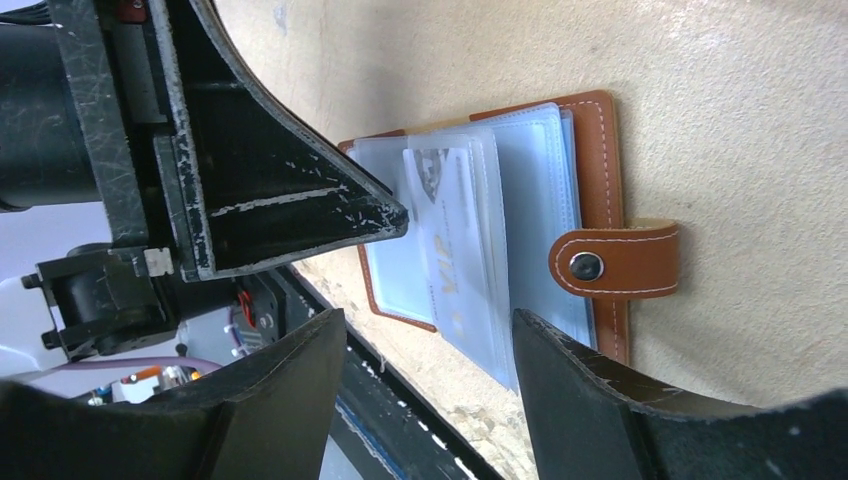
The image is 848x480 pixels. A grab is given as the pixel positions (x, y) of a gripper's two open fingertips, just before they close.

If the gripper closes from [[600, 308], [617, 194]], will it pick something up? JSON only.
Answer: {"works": true}

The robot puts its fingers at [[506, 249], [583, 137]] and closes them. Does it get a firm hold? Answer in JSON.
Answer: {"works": false, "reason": "misses"}

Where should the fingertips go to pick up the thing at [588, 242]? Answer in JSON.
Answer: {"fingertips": [[610, 318], [625, 187]]}

